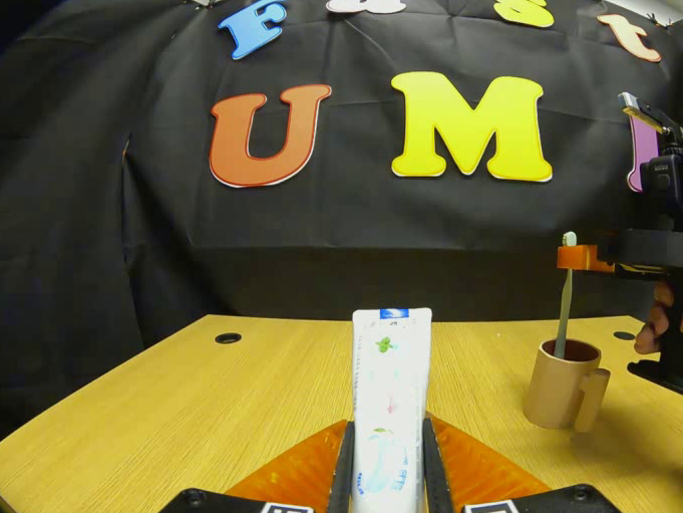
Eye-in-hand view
For the spot at pixel x=164, y=484 versus the spot at pixel x=132, y=332, closer to the camera is the spot at pixel x=164, y=484.
Measured from the camera, the spot at pixel x=258, y=195 is 66.1 cm away.
distance from the spot at pixel x=164, y=484 to the spot at pixel x=132, y=332 is roughly 52.1 cm
The spot at pixel x=243, y=448 and the spot at pixel x=518, y=110 are 83.0 cm apart.
The distance separating the spot at pixel x=553, y=334 and the spot at pixel x=258, y=195 is roughly 69.3 cm.
The estimated depth of the spot at pixel x=405, y=58 from the camera is 60.4 cm.
In the comparison between the spot at pixel x=518, y=110 and the spot at pixel x=243, y=448, the closer to the camera is the spot at pixel x=243, y=448.
